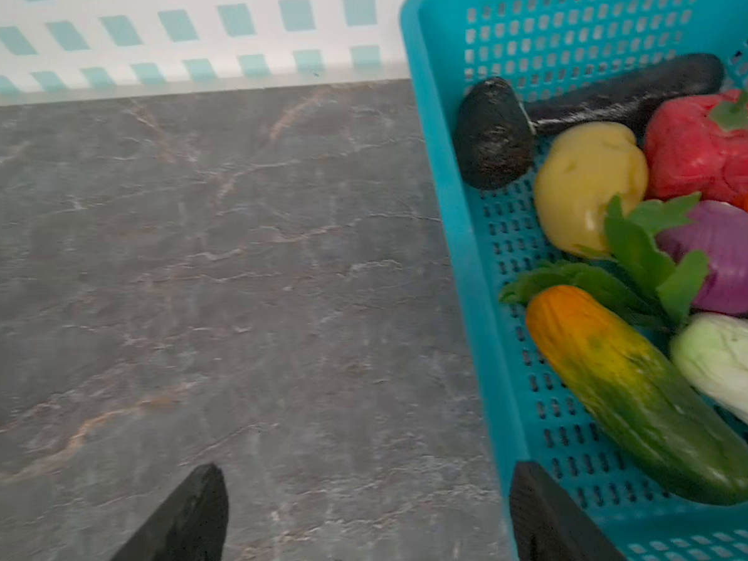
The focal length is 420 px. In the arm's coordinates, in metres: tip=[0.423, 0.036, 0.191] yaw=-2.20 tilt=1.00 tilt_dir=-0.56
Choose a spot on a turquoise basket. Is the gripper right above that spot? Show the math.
Turquoise basket: at (493, 350)
Going straight down, the gripper lands at: (399, 506)
Offset right in the image ≈ 0.047 m
Offset up in the image ≈ 0.051 m
Image right, in the arm's axes = (cos(yaw), sin(yaw)) = (cos(-2.20), sin(-2.20)) = (-0.589, -0.808)
Image up, in the arm's axes = (-sin(yaw), cos(yaw)) = (0.808, -0.589)
Move = offset right × image right + offset up × image up = 0.047 × (-0.589, -0.808) + 0.051 × (0.808, -0.589) = (0.014, -0.068) m
Target = tip + move = (0.423, 0.036) + (0.014, -0.068) = (0.437, -0.032) m
Distance to move = √(0.014² + (-0.068)²) = 0.069 m
Lined up (within 0.02 m)? 0.069 ≥ 0.02, so no
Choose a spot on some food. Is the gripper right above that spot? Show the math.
Food: at (689, 258)
Going straight down, the gripper lands at: (399, 506)
Offset right in the image ≈ 0.147 m
Offset up in the image ≈ 0.092 m
Image right, in the arm's axes = (cos(yaw), sin(yaw)) = (cos(-2.20), sin(-2.20)) = (-0.589, -0.808)
Image up, in the arm's axes = (-sin(yaw), cos(yaw)) = (0.808, -0.589)
Move = offset right × image right + offset up × image up = 0.147 × (-0.589, -0.808) + 0.092 × (0.808, -0.589) = (-0.012, -0.173) m
Target = tip + move = (0.423, 0.036) + (-0.012, -0.173) = (0.411, -0.137) m
Distance to move = √((-0.012)² + (-0.173)²) = 0.173 m
Lined up (within 0.02 m)? 0.173 ≥ 0.02, so no
